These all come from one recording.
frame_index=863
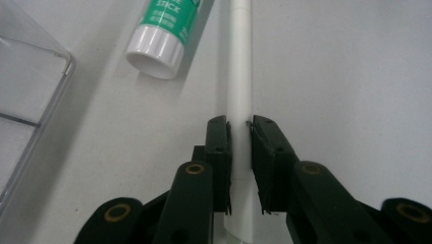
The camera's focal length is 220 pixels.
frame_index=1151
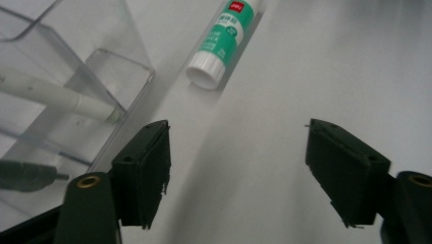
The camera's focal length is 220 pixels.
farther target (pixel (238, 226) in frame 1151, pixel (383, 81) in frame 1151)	Pixel (383, 81) in frame 1151.
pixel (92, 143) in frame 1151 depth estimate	0.151 meters.
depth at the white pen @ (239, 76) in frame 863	0.101 meters.
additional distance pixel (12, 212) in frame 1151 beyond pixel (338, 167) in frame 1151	0.056 meters.
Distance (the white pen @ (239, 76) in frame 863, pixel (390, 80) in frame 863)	0.089 meters.
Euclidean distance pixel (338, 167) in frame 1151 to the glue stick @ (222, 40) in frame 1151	0.112 meters.
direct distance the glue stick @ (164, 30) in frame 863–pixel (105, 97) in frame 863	0.048 meters.
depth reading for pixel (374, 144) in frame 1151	0.149 meters.
